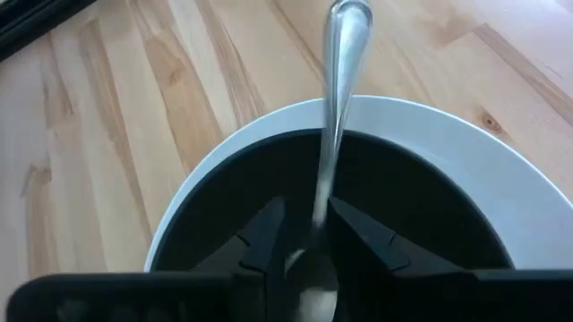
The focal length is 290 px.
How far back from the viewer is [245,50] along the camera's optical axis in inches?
10.64

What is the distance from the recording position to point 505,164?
160mm

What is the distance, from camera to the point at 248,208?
16.2 cm

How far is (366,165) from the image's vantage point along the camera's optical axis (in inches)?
5.50

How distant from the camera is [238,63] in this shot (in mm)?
268

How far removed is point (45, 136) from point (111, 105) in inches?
3.34

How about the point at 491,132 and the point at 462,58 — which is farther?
the point at 462,58

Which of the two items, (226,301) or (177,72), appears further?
(177,72)

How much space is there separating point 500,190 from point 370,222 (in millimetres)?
122

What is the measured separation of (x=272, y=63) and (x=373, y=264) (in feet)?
0.72

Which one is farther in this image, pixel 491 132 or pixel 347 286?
pixel 491 132

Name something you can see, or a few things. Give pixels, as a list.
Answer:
- spoon (334, 106)

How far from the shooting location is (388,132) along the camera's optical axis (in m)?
0.19

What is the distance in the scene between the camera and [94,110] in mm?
300

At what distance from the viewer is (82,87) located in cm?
31.7

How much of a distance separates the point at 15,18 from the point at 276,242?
488 millimetres

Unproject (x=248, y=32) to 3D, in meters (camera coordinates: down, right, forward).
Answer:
(-0.122, -0.035, 0.277)

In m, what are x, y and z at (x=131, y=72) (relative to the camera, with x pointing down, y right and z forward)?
(-0.093, -0.161, 0.303)
